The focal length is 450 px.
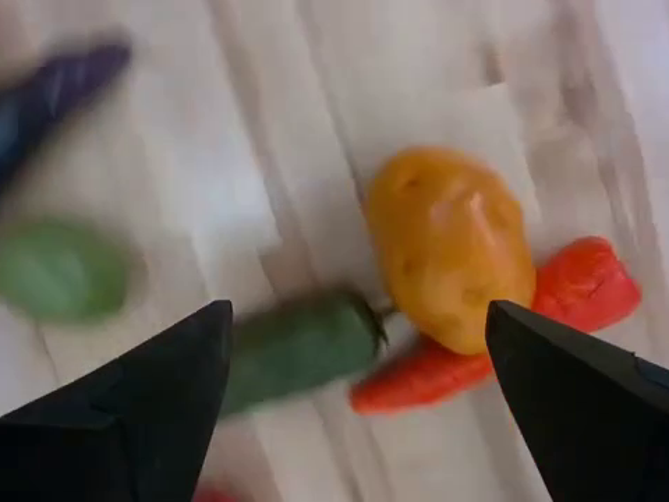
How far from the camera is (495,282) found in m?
0.178

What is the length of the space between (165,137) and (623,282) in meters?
0.225

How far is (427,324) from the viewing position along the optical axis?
0.189 m

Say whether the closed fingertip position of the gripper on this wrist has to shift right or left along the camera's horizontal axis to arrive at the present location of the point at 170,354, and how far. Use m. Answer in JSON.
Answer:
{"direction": "left", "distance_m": 0.037}

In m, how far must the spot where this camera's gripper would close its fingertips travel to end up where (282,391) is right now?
0.112

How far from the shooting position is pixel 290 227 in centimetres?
23.0

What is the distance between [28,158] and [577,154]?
0.263 m

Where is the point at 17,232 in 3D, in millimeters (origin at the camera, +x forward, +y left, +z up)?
(193, 137, 8)

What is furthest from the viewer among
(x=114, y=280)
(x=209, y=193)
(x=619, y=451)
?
(x=209, y=193)

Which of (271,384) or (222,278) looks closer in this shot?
(271,384)

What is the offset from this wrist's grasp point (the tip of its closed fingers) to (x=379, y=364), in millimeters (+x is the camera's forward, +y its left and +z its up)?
(125, -14, -40)

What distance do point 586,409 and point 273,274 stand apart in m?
0.174

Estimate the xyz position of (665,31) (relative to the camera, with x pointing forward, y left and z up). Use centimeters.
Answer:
(22.8, -16.7, 11.1)

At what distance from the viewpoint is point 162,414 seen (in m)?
0.070

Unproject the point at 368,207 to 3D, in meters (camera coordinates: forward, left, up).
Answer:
(0.204, -0.015, 0.020)

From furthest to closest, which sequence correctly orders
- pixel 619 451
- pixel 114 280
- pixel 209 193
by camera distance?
pixel 209 193
pixel 114 280
pixel 619 451

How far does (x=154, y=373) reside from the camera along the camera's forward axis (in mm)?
69

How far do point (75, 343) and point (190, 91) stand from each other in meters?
0.140

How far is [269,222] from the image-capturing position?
0.751ft

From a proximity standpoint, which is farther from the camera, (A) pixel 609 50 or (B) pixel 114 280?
(A) pixel 609 50

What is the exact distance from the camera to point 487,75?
22.7cm

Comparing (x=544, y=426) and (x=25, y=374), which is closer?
(x=544, y=426)

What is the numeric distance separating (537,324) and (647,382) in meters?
0.025

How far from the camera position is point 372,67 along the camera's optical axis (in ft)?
0.736

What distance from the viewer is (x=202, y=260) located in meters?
0.229

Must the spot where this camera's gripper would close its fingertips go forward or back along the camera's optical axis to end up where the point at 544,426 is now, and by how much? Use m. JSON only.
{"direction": "back", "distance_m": 0.024}

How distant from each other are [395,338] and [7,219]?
205 millimetres
